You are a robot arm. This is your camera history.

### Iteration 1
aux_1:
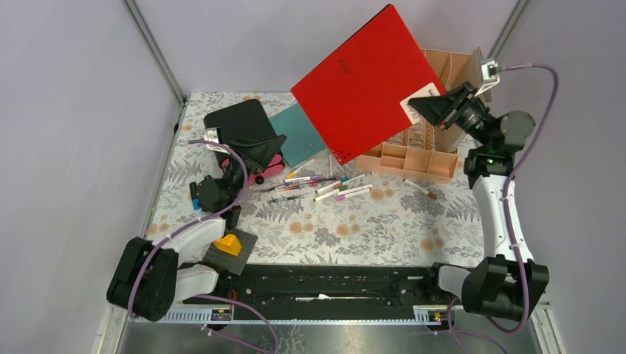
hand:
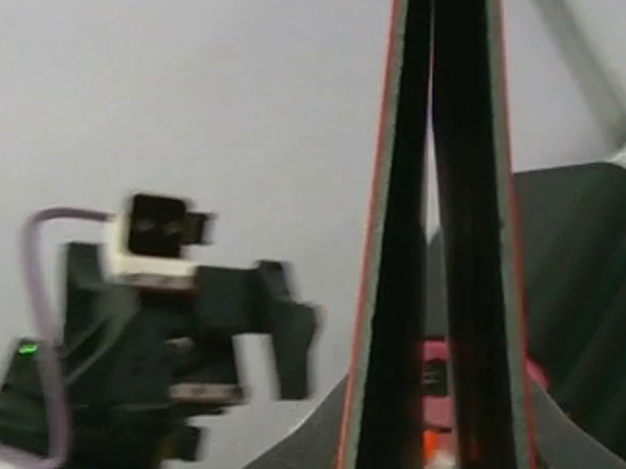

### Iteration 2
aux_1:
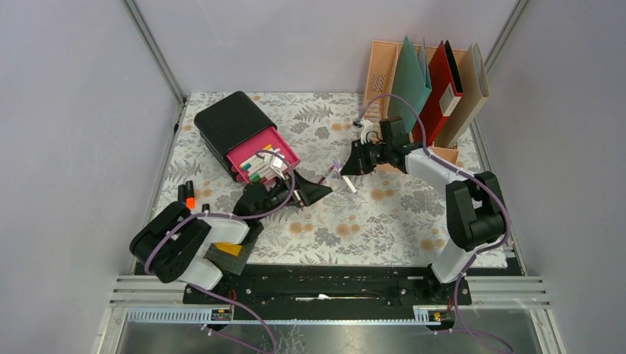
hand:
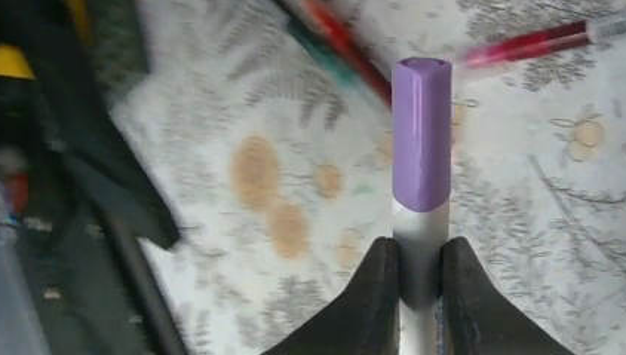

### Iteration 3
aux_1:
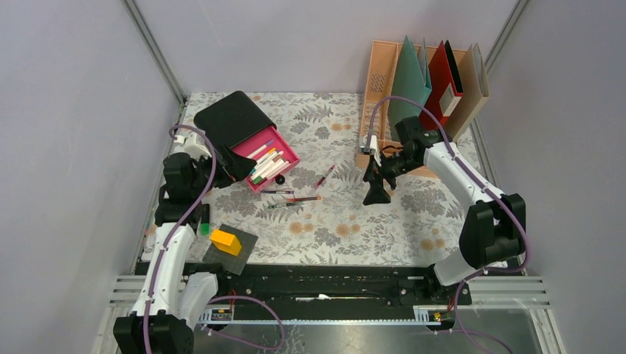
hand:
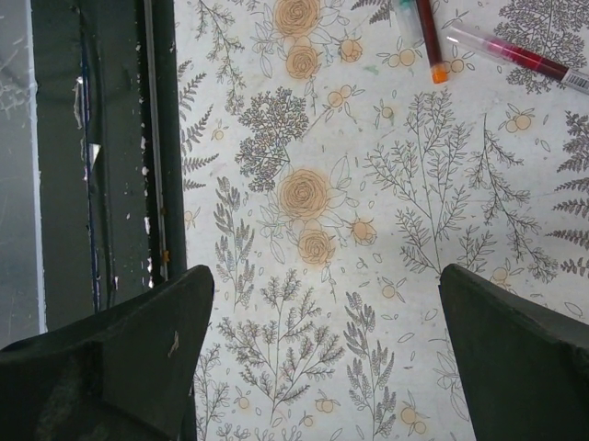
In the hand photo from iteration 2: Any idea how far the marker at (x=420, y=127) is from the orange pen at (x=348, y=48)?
Roughly 7.2in.
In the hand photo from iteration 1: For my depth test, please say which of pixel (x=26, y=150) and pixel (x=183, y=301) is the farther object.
Pixel (x=26, y=150) is the farther one.
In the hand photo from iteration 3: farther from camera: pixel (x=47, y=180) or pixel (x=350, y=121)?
Pixel (x=47, y=180) is further.
